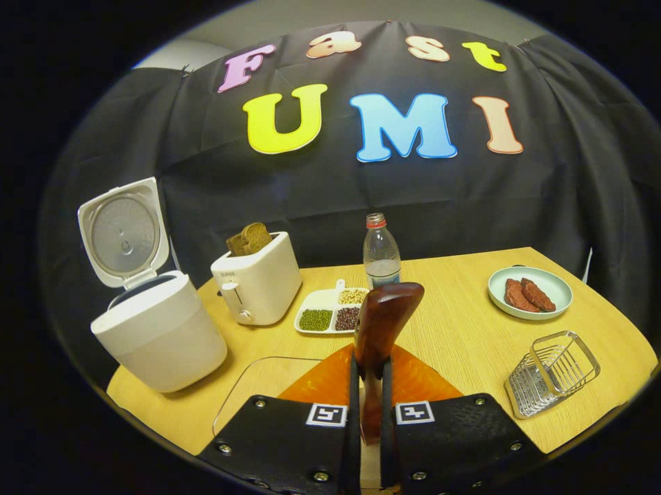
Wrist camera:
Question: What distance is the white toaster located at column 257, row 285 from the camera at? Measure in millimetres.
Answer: 408

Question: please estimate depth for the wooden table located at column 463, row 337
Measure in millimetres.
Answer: 294

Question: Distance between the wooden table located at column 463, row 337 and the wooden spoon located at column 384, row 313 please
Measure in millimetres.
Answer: 316

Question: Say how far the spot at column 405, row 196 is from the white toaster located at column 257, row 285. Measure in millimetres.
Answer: 546

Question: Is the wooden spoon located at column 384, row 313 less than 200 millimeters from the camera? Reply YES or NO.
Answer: YES

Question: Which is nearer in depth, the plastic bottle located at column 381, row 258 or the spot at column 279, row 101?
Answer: plastic bottle located at column 381, row 258

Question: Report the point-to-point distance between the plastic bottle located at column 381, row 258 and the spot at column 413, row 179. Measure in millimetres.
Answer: 459

